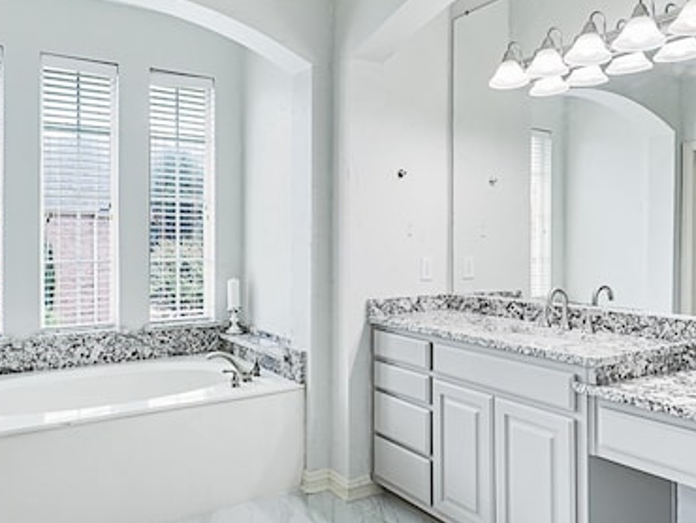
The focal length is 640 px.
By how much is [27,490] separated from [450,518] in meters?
1.75

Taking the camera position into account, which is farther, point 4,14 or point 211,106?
point 211,106

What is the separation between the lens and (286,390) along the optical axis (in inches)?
129

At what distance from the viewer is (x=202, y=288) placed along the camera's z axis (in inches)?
172

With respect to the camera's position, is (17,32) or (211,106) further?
(211,106)

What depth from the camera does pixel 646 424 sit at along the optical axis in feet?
6.76

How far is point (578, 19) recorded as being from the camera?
2893 mm

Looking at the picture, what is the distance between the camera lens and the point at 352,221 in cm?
317

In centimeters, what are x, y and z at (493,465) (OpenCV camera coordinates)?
(56, 79, 261)

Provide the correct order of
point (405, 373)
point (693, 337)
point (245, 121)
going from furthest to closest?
1. point (245, 121)
2. point (405, 373)
3. point (693, 337)

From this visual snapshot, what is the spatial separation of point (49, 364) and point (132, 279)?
69 centimetres

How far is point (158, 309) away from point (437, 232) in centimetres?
192

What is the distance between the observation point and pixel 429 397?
292 centimetres

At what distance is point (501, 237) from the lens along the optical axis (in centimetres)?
340

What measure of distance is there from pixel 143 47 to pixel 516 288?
8.93ft

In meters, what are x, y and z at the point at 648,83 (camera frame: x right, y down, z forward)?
(1.25, -0.75, 2.74)

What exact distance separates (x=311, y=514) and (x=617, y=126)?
7.38 feet

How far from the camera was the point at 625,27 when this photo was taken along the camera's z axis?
256 cm

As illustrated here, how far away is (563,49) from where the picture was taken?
9.80 ft

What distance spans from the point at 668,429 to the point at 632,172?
1.29 metres

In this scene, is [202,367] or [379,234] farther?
[202,367]

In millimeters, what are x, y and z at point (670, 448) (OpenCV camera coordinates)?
(948, 549, 2002)

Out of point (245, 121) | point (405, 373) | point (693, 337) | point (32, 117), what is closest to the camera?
point (693, 337)
